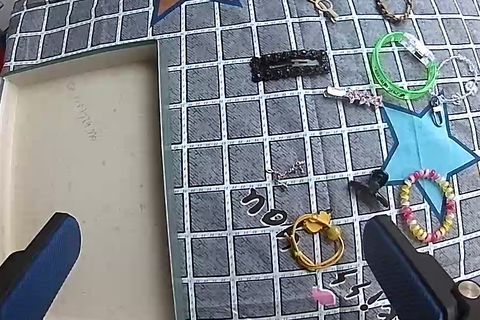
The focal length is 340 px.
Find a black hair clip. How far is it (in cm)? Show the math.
Pixel: (305, 62)
Edge pixels: (251, 69), (327, 59)
Apparent span = sqrt((327 - 251)^2 + (69 - 59)^2) = 77 px
Real span: about 8.2 cm
Depth = focal length * real span / apparent span = 340 * 8.2 / 77 = 36.2 cm
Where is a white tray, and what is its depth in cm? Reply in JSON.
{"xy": [80, 126], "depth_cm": 34.8}
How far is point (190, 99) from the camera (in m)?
0.346
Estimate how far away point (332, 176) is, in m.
0.305
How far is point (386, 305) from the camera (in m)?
0.257
